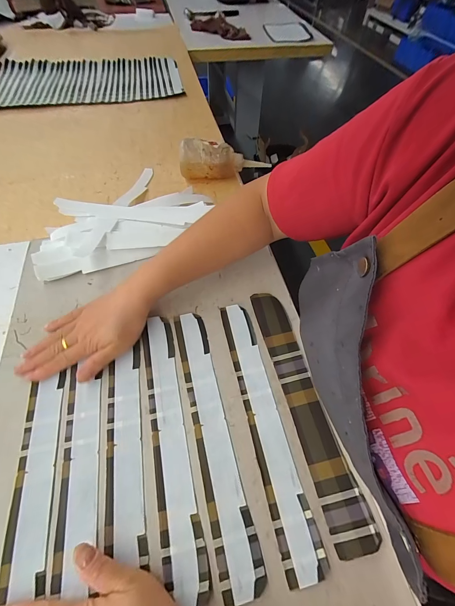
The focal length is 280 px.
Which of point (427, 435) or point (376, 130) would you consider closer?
point (427, 435)

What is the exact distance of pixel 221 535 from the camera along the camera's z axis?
0.852 feet

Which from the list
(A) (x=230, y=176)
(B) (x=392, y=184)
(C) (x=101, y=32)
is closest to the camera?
(B) (x=392, y=184)

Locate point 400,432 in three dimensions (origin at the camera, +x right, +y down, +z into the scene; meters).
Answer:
(0.107, 0.079, 0.177)

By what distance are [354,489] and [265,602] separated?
11.3 centimetres

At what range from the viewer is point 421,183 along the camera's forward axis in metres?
0.180

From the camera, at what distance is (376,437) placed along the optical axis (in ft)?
0.626

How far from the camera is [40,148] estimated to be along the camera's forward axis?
55.5cm

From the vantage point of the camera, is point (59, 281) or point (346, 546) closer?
point (346, 546)

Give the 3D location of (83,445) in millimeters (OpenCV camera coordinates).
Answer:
(-145, 143, 295)

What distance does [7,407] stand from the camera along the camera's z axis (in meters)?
0.310

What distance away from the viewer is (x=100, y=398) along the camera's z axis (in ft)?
1.050

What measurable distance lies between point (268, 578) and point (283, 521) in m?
0.039

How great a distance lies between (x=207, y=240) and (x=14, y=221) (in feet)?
1.129

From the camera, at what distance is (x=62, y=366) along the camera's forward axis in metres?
0.327

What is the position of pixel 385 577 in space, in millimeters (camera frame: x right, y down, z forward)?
(127, 219, 239)

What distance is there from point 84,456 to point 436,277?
340 mm

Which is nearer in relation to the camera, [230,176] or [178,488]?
[178,488]

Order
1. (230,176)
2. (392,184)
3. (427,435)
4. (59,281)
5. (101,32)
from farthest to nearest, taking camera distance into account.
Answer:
1. (101,32)
2. (230,176)
3. (59,281)
4. (392,184)
5. (427,435)

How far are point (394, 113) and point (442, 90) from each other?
0.087 feet

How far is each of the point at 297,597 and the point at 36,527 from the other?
228 mm

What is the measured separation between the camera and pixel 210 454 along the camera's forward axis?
0.291m

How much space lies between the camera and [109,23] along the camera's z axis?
0.938 metres
